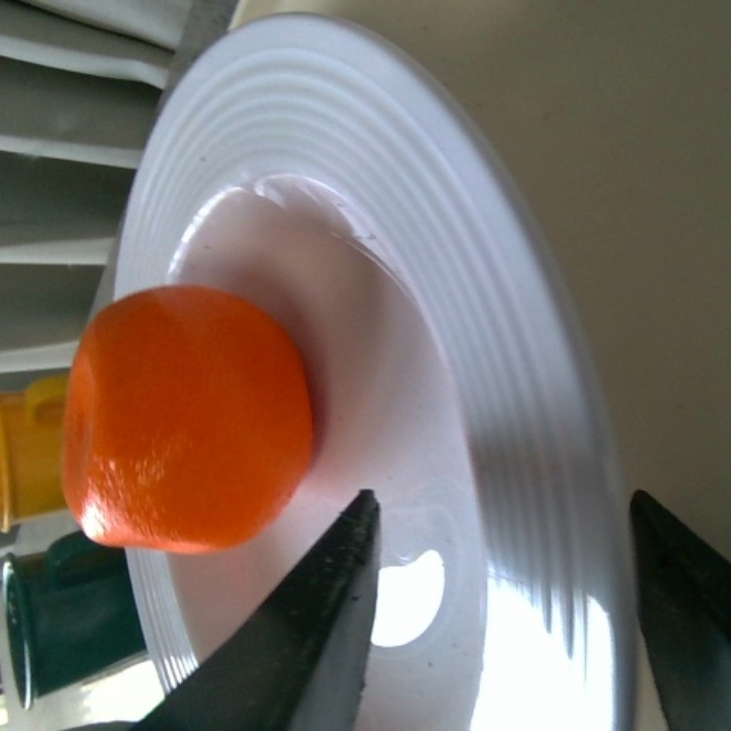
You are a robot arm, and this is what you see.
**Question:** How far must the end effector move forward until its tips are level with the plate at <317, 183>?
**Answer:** 5.5cm from the fingertips.

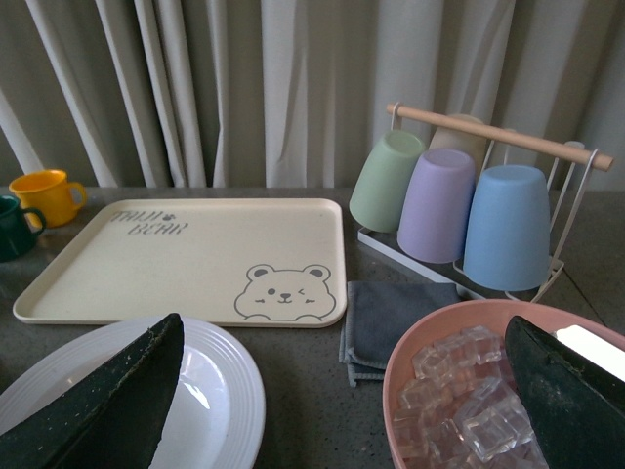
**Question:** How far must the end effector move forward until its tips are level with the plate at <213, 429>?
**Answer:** 11.7cm from the fingertips.

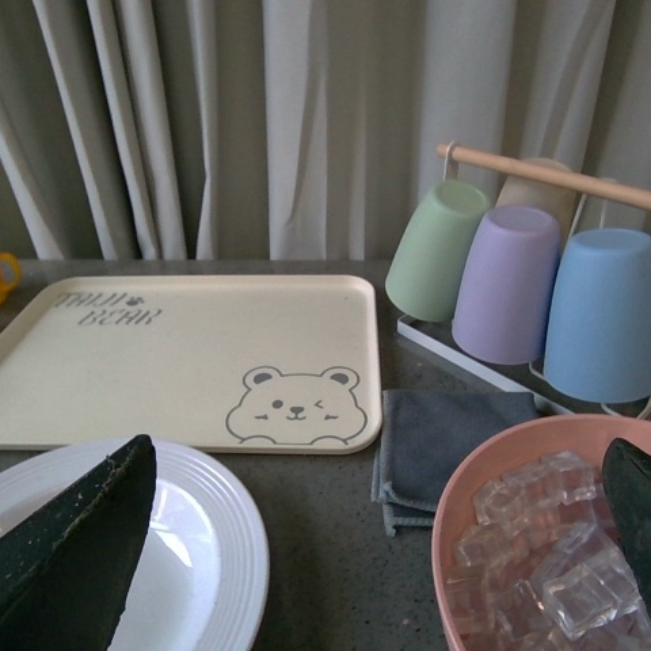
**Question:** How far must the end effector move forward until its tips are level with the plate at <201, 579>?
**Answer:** 12.7cm from the fingertips.

